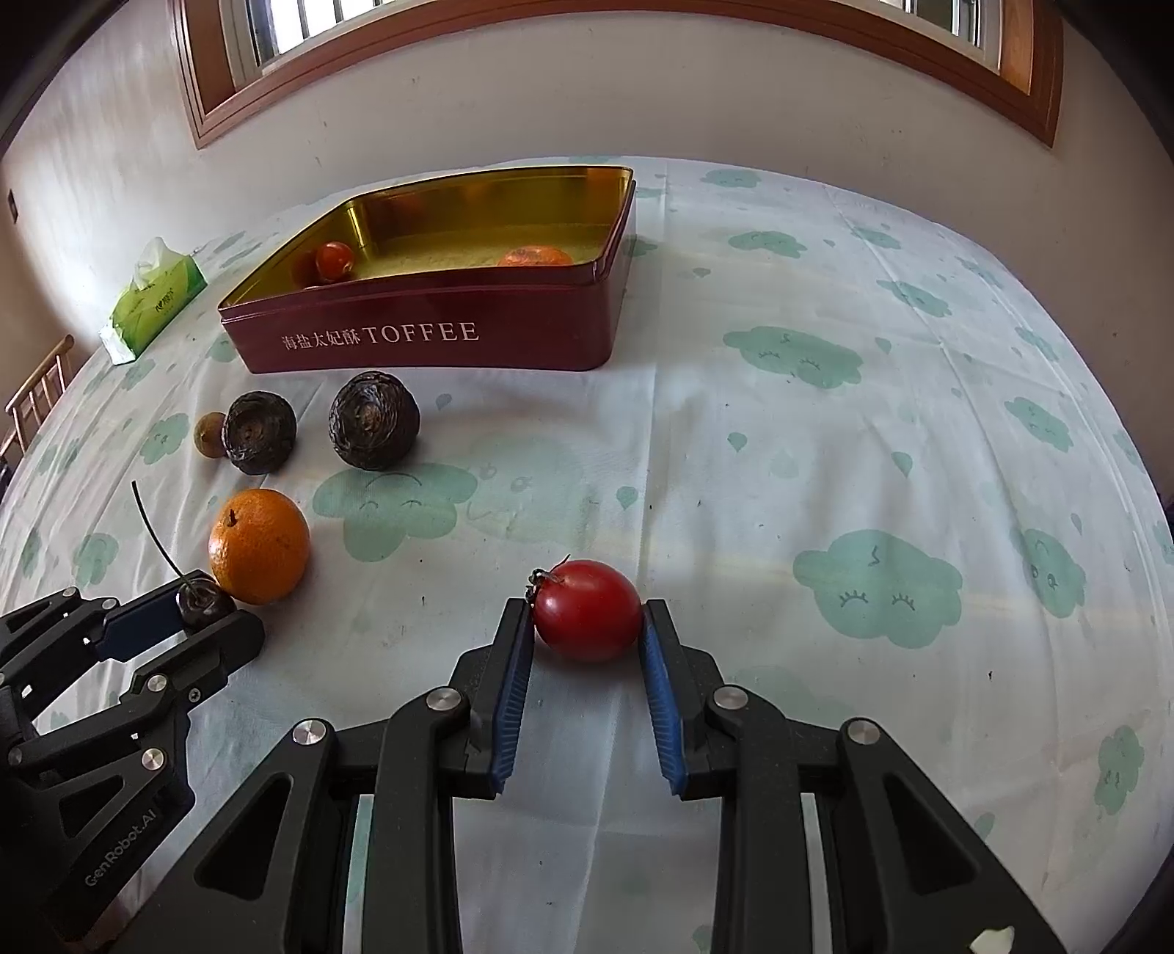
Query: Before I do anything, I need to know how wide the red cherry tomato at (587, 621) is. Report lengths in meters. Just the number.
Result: 0.027
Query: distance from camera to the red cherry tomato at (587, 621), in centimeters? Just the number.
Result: 10.7
